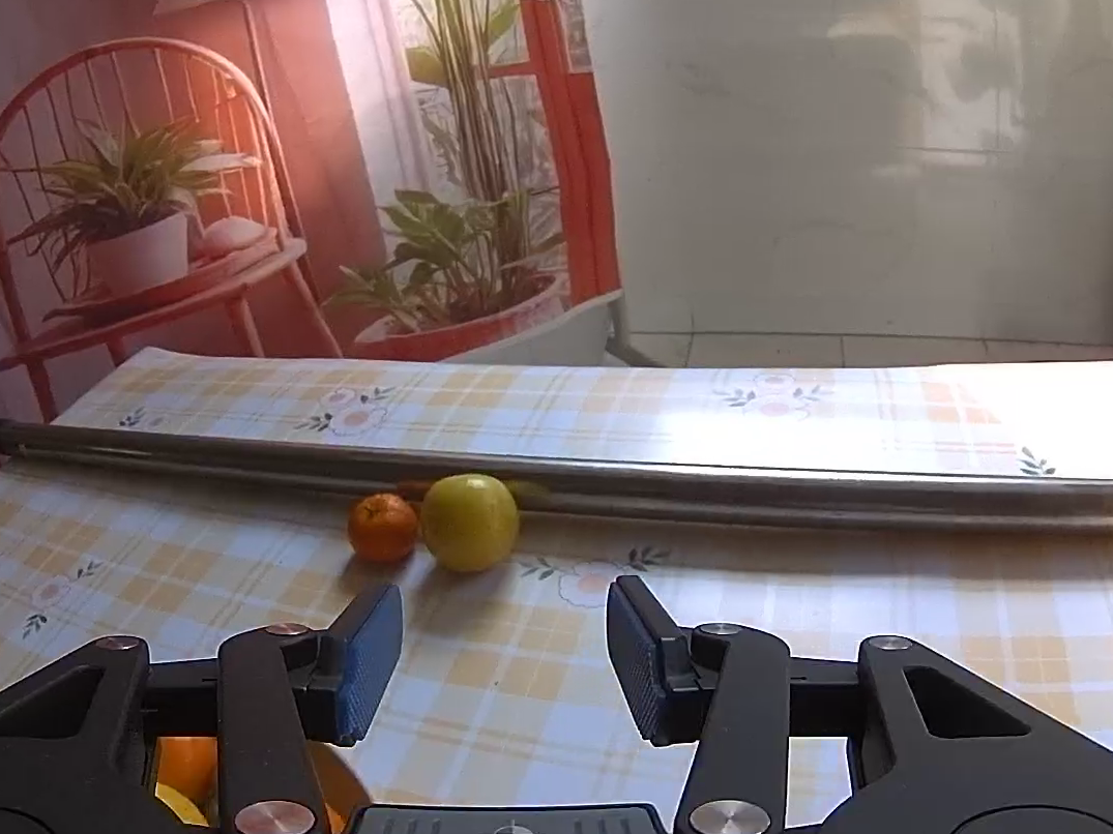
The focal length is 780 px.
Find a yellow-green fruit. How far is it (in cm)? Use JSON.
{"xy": [467, 518], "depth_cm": 34.7}
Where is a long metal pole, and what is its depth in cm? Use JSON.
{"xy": [726, 495], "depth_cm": 34.6}
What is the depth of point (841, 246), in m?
1.306
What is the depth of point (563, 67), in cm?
108.0
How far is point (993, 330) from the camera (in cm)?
127.5
